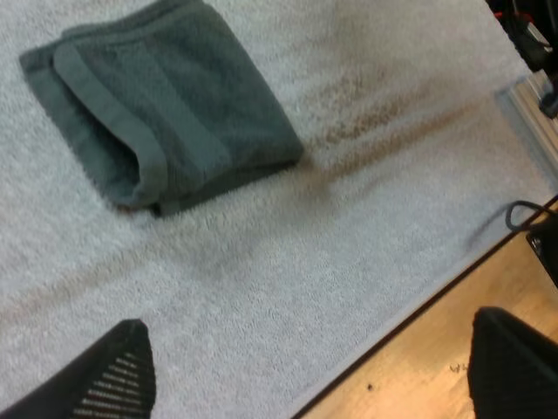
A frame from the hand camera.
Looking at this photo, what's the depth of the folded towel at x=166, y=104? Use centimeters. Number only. 37.2
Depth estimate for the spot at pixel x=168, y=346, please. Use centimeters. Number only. 34.2
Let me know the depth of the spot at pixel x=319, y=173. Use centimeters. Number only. 44.6
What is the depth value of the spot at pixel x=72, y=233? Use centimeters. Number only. 34.0
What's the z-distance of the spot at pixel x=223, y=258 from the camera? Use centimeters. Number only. 38.1
